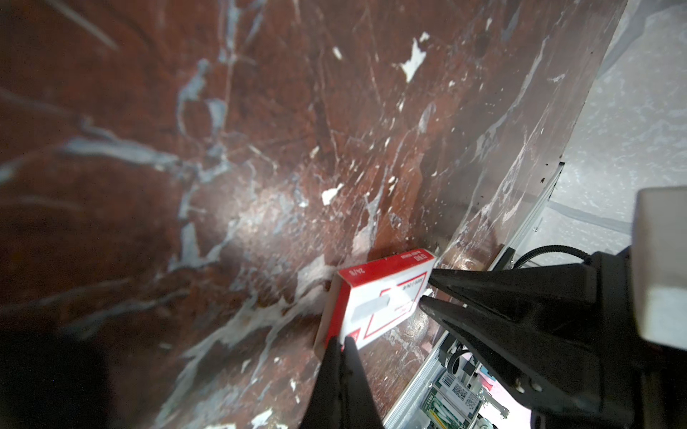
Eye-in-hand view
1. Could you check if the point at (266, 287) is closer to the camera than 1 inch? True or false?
false
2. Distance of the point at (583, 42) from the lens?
8.6 inches
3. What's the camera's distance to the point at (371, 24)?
2.5 inches
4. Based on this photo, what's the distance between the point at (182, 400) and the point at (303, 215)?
2.4 inches
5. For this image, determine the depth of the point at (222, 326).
2.7 inches
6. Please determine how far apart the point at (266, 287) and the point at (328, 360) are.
1.2 inches
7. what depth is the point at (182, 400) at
2.8 inches
